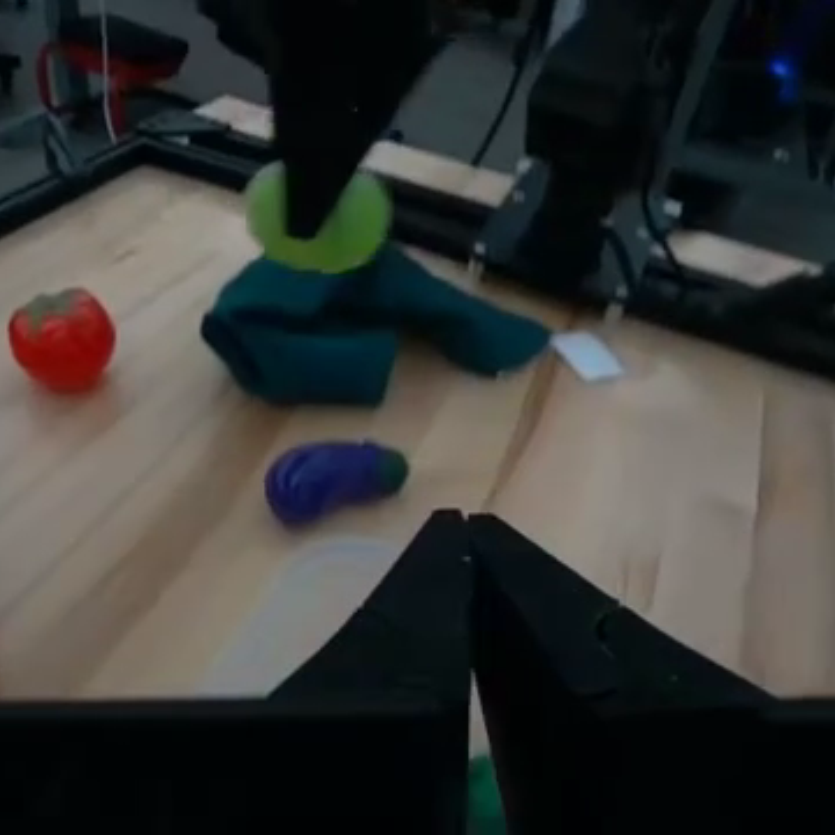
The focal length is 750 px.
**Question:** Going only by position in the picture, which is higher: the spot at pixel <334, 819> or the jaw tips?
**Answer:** the jaw tips

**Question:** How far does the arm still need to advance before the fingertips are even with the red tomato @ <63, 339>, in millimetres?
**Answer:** about 290 mm

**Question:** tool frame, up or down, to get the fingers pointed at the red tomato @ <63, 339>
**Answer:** down

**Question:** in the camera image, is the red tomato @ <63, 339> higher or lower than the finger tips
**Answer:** higher

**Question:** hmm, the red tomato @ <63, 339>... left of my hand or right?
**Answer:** left

